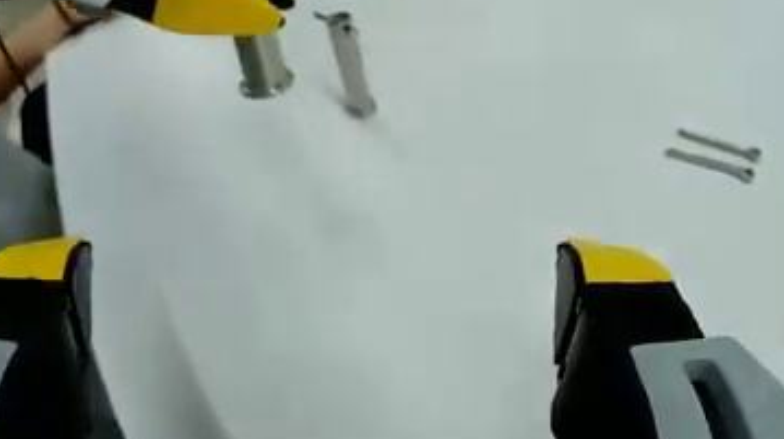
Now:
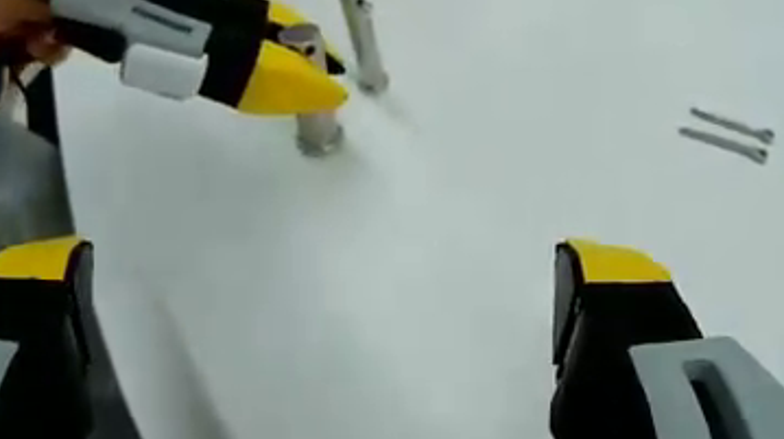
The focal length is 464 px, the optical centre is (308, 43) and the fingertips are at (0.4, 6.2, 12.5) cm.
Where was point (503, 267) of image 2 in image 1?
[492, 280]
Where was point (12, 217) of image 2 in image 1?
[5, 229]
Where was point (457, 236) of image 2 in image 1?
[446, 252]
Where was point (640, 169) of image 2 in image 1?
[627, 188]
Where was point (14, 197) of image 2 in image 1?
[6, 212]
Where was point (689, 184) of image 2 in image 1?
[676, 203]
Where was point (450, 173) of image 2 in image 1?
[438, 192]
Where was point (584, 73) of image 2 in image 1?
[571, 94]
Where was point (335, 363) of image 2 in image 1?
[326, 371]
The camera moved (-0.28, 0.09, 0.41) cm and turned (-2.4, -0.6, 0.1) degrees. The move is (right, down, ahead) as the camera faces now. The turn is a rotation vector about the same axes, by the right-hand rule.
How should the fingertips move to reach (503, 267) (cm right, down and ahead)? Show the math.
Same point in image 1: (492, 280)
Lens distortion: too large to triangulate
Estimated depth: about 15.4 cm
Right of the camera: about 7.6 cm
Down from the camera: about 8.7 cm
From the fingertips = (right, down, depth) - fingertips = (7.6, 8.7, 15.4) - (0.4, 6.2, 12.5) = (7.2, 2.5, 2.9) cm
Between the fingers? no
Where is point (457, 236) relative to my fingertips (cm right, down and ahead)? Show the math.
Same point in image 1: (446, 252)
Lens distortion: too large to triangulate
Estimated depth: about 17.2 cm
Right of the camera: about 6.1 cm
Down from the camera: about 7.9 cm
From the fingertips = (right, down, depth) - fingertips = (6.1, 7.9, 17.2) - (0.4, 6.2, 12.5) = (5.7, 1.7, 4.7) cm
Between the fingers? no
